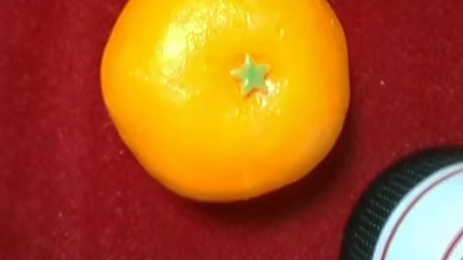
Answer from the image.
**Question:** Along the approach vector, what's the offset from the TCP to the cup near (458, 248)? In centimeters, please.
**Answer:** 8cm.

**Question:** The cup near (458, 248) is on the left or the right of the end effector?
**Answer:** Right.

